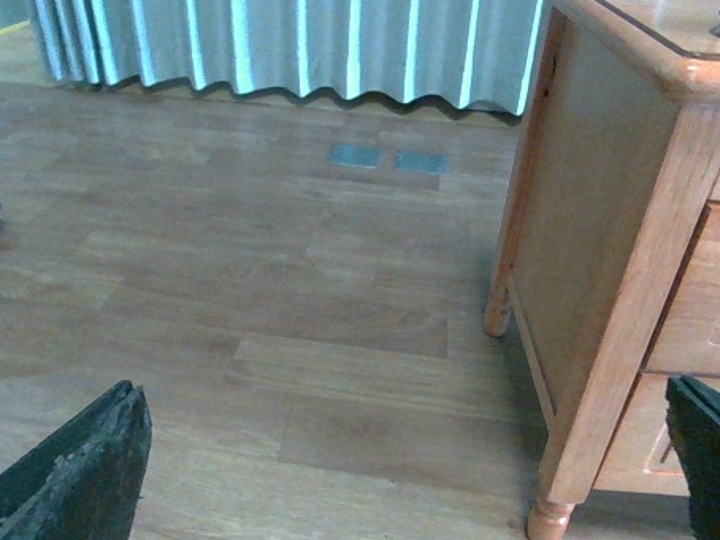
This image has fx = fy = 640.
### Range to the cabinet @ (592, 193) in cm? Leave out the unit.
58.1

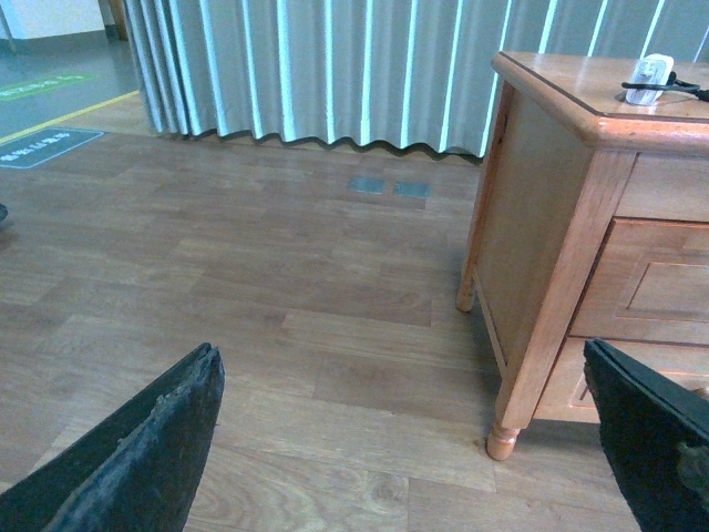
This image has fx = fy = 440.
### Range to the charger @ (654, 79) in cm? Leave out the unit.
38.8

